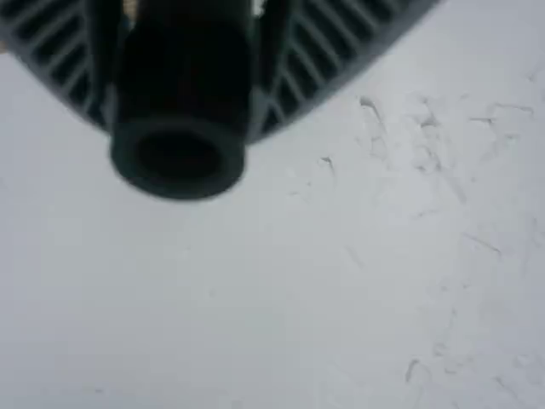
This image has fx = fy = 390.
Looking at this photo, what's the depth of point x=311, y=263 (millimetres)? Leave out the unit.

233

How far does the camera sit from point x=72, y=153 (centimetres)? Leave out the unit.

23.8

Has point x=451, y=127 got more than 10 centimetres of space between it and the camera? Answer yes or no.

yes

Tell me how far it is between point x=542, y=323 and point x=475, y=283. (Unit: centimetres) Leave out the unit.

4.7

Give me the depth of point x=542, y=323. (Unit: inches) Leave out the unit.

9.0

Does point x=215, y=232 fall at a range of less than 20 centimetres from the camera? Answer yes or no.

no

